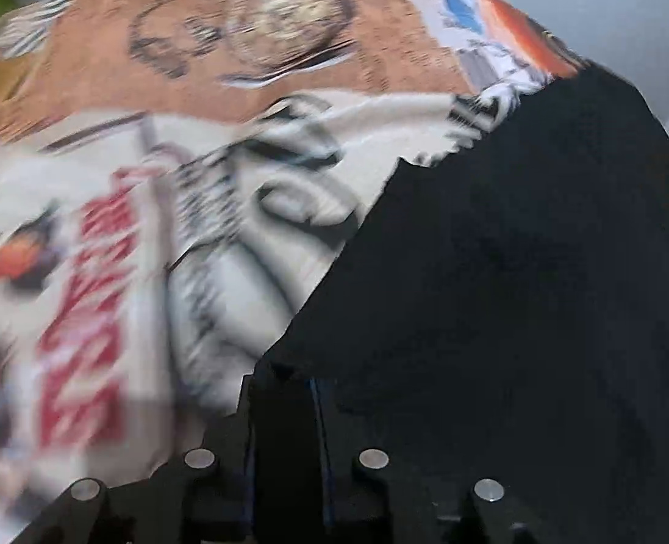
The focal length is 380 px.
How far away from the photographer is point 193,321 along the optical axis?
13.7 cm

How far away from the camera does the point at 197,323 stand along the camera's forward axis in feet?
0.450

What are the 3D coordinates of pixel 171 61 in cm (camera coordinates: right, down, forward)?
(-13.3, -18.4, 26.4)

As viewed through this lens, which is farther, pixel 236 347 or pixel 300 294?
pixel 300 294

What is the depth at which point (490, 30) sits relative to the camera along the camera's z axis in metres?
0.378

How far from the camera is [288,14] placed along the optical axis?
0.299 m

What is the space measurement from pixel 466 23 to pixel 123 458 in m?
0.508

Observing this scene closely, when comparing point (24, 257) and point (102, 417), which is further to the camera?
point (24, 257)

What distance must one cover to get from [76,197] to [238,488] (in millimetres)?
204

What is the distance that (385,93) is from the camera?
0.843 ft

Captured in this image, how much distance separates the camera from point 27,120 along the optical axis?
7.83 inches

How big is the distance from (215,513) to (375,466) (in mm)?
36

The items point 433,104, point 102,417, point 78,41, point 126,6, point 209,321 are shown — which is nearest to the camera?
point 102,417

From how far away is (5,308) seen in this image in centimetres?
12.8

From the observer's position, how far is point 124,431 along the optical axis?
0.104 metres

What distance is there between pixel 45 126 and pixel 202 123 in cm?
12.5

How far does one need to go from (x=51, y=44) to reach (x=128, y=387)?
1.263 ft

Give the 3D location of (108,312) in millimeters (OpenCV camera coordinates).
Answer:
(-92, 16, 133)

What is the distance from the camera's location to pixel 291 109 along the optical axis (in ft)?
0.784

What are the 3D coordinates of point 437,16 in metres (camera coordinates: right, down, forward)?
(0.127, -0.290, 0.345)

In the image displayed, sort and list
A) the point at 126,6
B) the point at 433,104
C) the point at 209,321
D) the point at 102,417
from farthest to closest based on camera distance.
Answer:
the point at 126,6, the point at 433,104, the point at 209,321, the point at 102,417

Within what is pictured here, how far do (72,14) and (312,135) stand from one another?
0.360 metres
